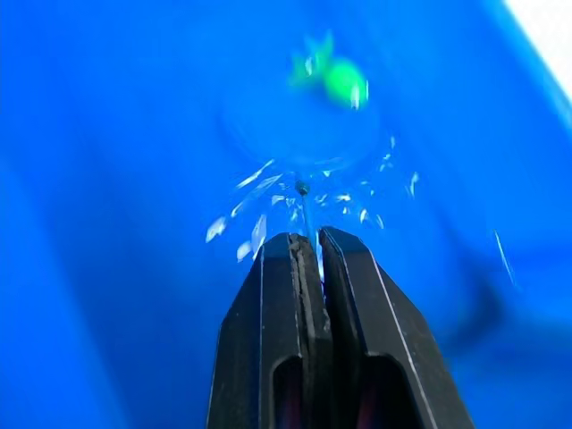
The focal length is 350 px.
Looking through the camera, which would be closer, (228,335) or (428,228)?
(228,335)

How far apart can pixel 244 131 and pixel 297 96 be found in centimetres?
3.1

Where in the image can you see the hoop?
[299,134]

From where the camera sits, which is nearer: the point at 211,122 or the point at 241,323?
the point at 241,323

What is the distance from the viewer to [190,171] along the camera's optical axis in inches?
5.65

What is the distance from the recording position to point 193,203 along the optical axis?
0.139m

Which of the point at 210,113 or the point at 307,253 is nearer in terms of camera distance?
the point at 307,253

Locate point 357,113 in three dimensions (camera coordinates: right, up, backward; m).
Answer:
(0.034, 0.046, -0.164)

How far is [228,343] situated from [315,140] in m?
0.111

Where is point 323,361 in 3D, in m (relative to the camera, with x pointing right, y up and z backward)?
(0.007, -0.026, -0.061)

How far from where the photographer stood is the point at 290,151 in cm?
15.1

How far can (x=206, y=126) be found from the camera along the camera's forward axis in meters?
0.150

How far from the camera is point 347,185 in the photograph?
0.153 meters

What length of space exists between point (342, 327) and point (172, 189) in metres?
0.098

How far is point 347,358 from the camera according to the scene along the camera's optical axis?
0.199ft

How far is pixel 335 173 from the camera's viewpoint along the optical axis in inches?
6.01

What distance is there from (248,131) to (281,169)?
0.022 m

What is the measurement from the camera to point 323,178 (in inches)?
5.95
